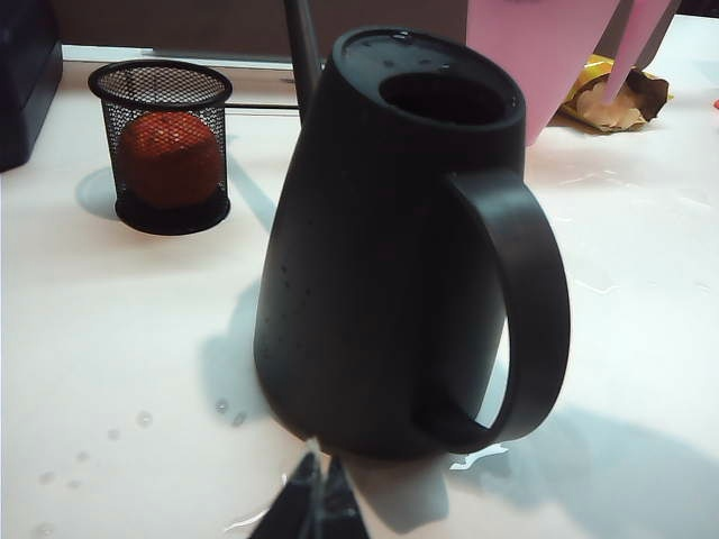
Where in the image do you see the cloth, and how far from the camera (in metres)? No cloth in this image
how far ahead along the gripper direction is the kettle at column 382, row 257 0.108 m
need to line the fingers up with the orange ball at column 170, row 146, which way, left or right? Left
